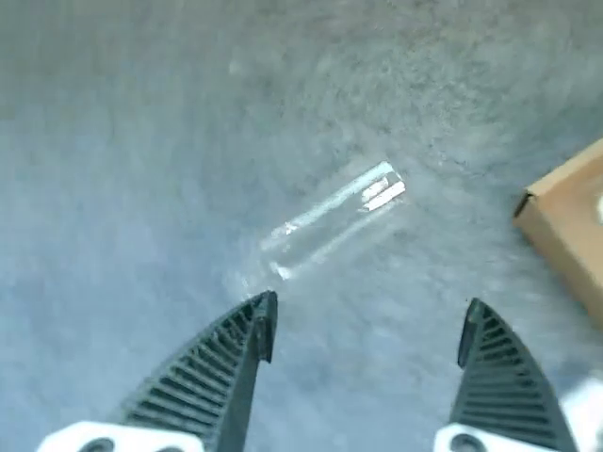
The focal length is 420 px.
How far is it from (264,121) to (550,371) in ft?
0.722

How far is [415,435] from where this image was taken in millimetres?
212

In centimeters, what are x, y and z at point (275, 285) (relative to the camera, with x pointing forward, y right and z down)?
(25.5, -2.2, 3.6)

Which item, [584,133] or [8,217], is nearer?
[584,133]

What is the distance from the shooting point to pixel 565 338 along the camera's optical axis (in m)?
0.203

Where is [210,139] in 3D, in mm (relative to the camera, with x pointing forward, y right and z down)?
(298, -72, -61)

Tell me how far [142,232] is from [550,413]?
269 millimetres

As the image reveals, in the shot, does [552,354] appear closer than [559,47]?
Yes

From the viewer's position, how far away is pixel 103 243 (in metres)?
0.300

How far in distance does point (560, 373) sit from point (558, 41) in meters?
0.183

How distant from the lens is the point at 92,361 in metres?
0.280

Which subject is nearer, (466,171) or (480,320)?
(480,320)

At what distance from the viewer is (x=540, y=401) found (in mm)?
85

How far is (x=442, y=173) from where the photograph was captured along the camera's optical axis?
0.244m

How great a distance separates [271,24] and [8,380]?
315 mm

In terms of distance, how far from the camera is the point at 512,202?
0.228 m

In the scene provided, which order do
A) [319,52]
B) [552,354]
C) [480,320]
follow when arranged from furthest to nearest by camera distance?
[319,52] > [552,354] > [480,320]

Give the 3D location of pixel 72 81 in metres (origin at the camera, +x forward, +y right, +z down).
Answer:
(0.351, -0.198, -0.119)

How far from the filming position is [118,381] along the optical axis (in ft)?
0.886

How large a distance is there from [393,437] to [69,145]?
0.309 metres

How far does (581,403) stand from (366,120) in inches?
7.34

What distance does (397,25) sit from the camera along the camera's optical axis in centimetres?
28.1

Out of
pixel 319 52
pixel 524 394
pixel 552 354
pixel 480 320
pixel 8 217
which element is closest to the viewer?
pixel 524 394
